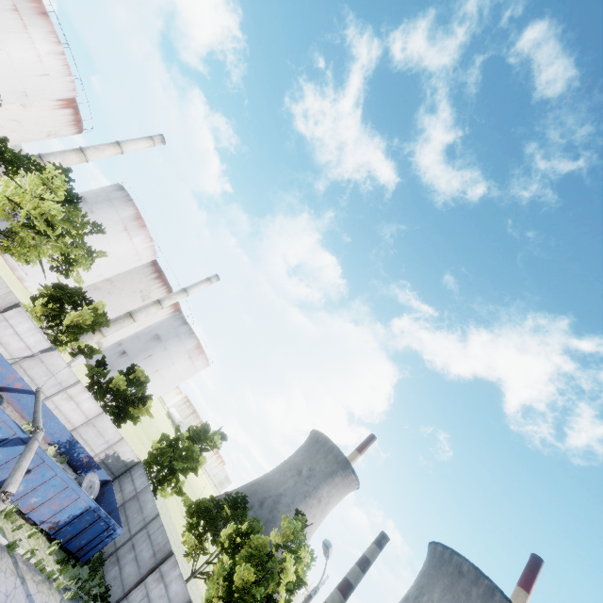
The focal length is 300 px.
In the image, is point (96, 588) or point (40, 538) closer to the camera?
point (40, 538)

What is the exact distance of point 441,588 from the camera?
2736 inches

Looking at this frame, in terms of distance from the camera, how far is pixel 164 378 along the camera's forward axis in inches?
2160

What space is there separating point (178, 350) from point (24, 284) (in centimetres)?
2397

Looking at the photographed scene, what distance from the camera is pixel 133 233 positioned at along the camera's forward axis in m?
45.8

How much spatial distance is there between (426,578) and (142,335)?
87.3 m

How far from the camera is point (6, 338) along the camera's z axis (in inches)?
679

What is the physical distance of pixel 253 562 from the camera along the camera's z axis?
1830cm

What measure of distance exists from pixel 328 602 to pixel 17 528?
3832 inches

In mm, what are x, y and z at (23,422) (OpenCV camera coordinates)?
(-14862, 6463, 16094)

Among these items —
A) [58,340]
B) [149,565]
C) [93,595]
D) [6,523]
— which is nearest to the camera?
[6,523]

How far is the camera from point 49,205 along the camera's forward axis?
715 inches

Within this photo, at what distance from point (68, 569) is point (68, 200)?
817 inches

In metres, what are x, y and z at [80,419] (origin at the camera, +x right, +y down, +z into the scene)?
(-15.31, 8.19, 20.89)

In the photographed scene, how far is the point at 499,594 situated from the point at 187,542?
82.2 m

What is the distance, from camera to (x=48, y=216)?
18.1m

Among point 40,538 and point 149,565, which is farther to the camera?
point 149,565

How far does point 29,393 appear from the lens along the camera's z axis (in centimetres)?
1638

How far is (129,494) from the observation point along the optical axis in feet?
72.9

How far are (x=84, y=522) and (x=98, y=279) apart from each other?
40.6 m

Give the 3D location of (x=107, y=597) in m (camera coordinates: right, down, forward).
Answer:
(-10.82, 16.55, 16.84)

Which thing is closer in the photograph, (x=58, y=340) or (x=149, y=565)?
(x=149, y=565)

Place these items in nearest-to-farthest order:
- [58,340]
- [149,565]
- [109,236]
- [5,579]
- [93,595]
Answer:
[5,579] → [93,595] → [149,565] → [58,340] → [109,236]
